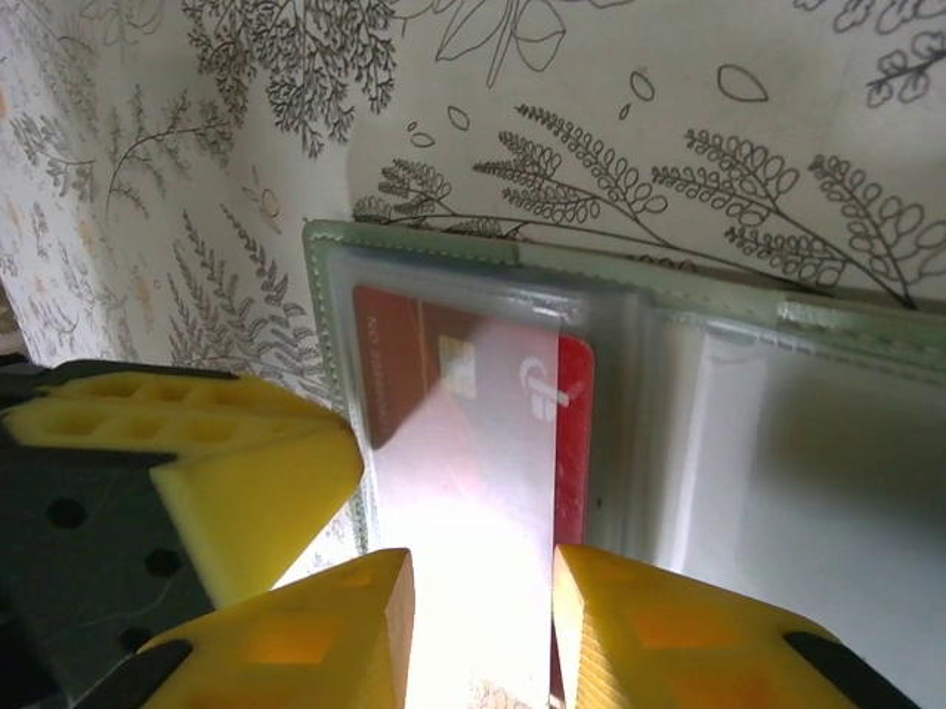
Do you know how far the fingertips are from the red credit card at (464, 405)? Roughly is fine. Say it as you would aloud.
Three centimetres.
